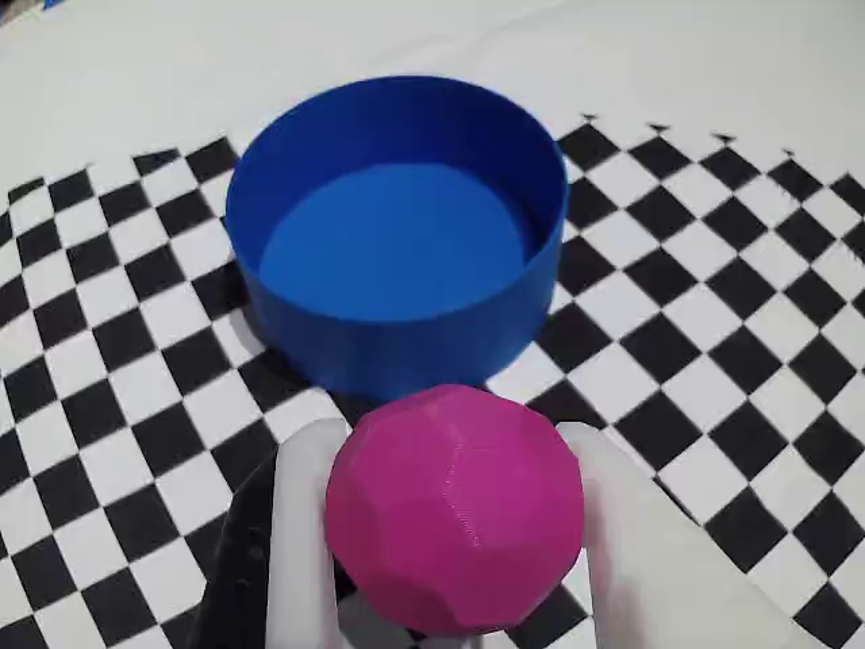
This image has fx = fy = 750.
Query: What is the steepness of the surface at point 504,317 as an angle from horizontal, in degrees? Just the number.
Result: 89
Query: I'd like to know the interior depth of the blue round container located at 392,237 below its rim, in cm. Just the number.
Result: 4
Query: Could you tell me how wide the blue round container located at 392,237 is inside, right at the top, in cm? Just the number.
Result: 10
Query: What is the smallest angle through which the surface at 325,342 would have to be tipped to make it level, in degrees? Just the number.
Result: 89
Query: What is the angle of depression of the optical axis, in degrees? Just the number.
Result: 56
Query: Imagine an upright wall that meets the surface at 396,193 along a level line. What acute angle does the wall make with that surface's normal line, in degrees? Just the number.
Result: 1
